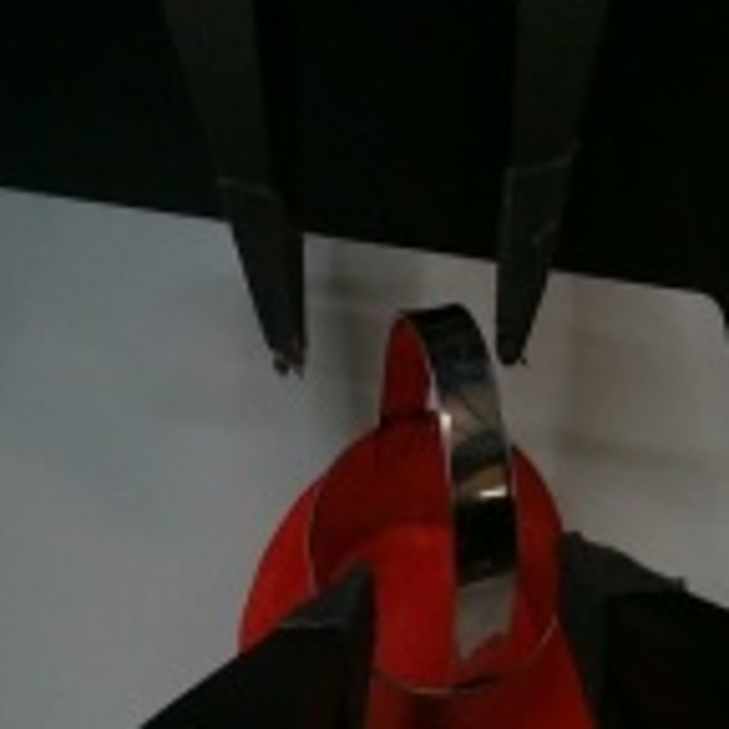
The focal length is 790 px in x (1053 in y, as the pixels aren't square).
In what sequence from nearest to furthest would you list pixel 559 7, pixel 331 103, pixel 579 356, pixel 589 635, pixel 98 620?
pixel 589 635 → pixel 559 7 → pixel 98 620 → pixel 579 356 → pixel 331 103

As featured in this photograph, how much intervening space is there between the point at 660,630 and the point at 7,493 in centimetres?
17.4

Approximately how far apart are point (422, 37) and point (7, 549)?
0.23 m

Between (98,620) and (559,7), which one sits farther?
(98,620)

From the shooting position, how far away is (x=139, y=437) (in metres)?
0.22

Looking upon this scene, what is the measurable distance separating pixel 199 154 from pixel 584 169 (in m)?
0.14

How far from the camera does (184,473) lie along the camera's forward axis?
8.56 inches

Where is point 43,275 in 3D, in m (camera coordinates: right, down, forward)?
(-0.099, -0.020, 0.258)

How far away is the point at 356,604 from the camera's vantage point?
12.4 cm

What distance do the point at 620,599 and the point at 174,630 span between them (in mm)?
118

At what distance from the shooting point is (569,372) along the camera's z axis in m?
0.24

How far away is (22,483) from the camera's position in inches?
8.47

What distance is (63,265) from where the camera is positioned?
0.26m

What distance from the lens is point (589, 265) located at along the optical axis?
268 millimetres

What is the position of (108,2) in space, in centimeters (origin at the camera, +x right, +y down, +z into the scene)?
(-10.6, -11.3, 35.2)

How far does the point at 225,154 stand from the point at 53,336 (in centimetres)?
9.9

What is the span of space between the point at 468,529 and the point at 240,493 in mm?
95

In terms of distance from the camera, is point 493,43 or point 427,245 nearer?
point 427,245

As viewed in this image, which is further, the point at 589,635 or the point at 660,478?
the point at 660,478

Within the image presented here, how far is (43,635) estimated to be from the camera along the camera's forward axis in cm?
19.1

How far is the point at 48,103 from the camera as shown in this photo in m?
0.31

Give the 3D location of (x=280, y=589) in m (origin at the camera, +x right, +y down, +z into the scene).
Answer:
(-0.020, 0.041, 0.190)

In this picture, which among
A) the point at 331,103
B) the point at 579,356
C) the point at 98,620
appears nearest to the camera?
the point at 98,620
